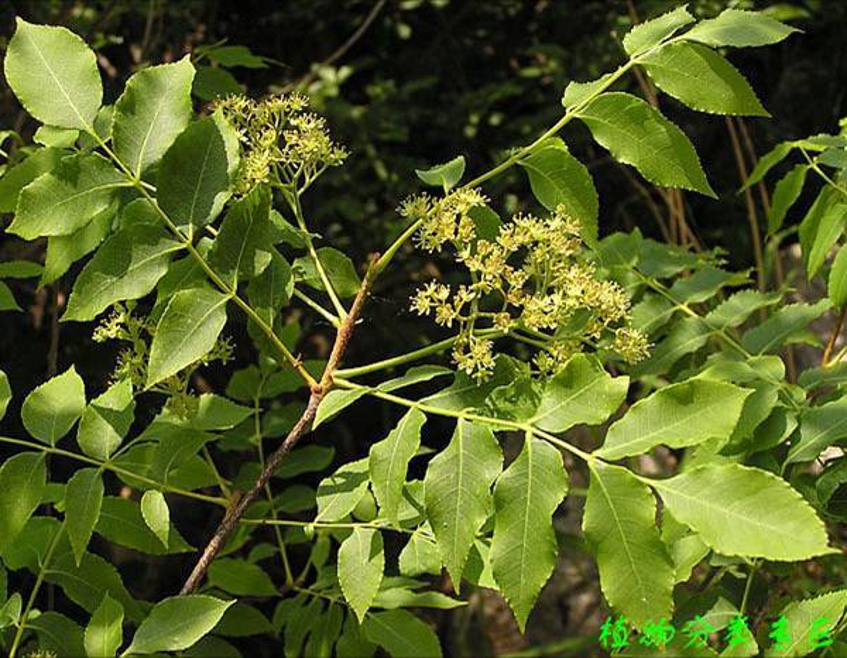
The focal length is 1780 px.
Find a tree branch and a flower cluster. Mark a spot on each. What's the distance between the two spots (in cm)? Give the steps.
Tree branch: pixel (287, 442), depth ≈ 68.7 cm
Flower cluster: pixel (521, 288), depth ≈ 67.5 cm
Gap across the image ≈ 10.8 cm
Depth gap = 68.7 - 67.5 = 1.2 cm
Total distance = √(gap across the image² + depth gap²) = √(10.8² + 1.2²) = 10.9 cm
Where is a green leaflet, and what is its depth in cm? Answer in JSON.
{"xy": [527, 524], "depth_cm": 62.2}
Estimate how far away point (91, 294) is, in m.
0.661
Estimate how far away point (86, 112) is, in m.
0.681
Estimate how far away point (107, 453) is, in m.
0.703
